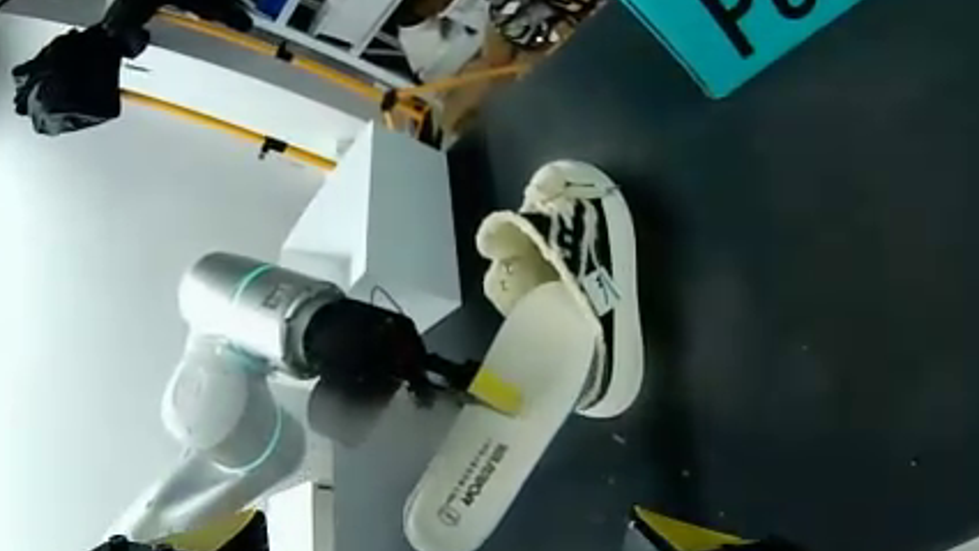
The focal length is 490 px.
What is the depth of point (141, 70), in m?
1.501
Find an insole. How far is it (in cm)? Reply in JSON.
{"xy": [542, 353], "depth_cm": 36.2}
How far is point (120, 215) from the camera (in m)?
1.466
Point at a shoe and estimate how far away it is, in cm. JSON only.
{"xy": [572, 238], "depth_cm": 39.3}
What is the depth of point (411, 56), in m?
2.344
